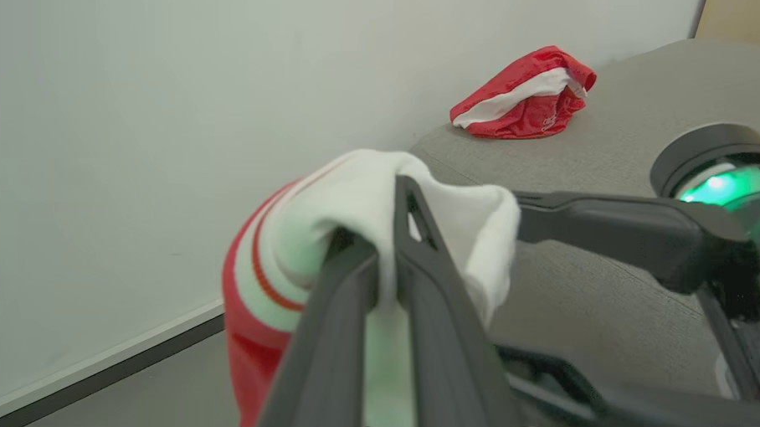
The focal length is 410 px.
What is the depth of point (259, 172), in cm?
67.2
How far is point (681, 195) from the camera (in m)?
0.149
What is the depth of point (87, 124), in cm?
50.3
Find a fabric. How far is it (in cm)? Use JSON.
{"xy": [522, 105], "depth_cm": 58.3}
